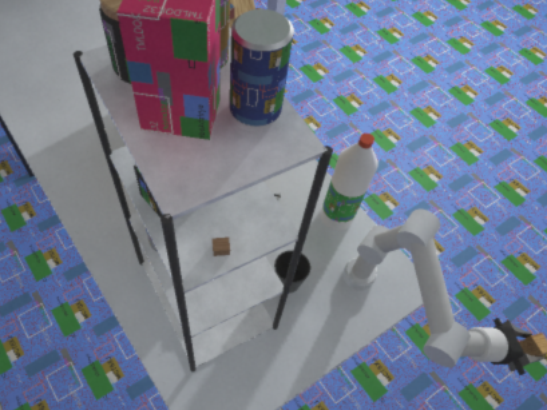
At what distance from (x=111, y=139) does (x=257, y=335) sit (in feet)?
2.32

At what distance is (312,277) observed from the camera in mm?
1219

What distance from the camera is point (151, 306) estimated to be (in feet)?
3.73

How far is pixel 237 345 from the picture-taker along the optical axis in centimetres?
109.9

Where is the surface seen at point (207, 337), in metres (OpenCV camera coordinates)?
(-0.149, 0.301, 1.102)

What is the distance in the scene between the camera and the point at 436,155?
2709 mm

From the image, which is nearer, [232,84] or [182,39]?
[182,39]

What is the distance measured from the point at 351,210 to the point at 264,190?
451mm

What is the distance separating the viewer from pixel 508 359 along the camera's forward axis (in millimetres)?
951

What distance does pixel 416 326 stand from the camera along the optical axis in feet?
7.13

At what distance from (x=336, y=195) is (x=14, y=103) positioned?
100.4 cm

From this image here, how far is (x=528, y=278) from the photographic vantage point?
2357 millimetres

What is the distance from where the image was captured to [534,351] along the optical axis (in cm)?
99.4

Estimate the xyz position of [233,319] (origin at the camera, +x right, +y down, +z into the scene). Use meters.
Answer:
(-0.093, 0.266, 1.130)

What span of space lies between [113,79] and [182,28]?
212 millimetres

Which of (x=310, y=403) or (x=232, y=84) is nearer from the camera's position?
(x=232, y=84)

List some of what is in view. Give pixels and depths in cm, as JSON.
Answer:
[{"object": "cup", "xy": [300, 271], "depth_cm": 118.8}, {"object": "box", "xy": [173, 51], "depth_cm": 48.7}, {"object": "can", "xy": [258, 66], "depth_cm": 52.8}, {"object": "bottle", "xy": [349, 183], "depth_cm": 112.9}]
